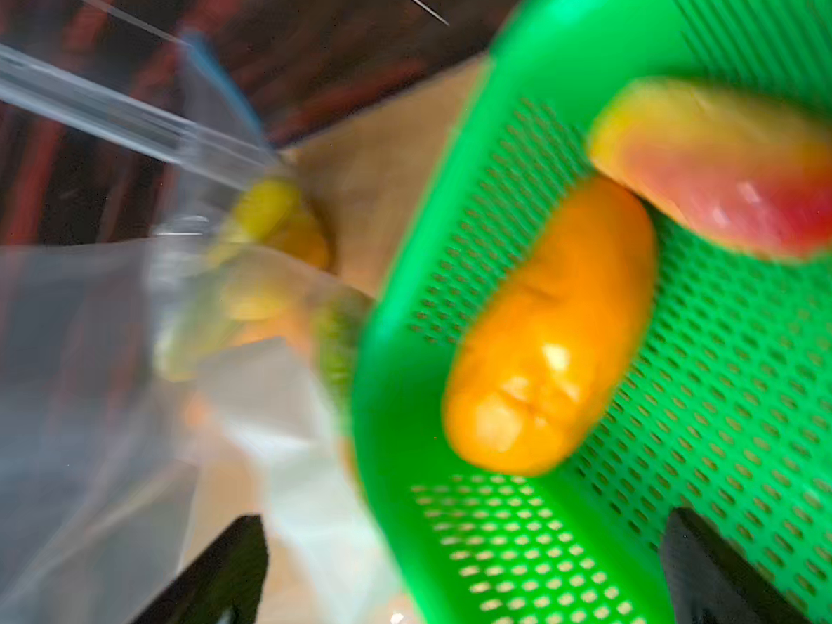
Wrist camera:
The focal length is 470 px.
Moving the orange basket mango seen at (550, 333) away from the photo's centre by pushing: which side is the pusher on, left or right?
left
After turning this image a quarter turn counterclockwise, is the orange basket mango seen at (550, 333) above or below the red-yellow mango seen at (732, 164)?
below
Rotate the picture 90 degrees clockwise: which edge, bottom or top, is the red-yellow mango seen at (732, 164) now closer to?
bottom
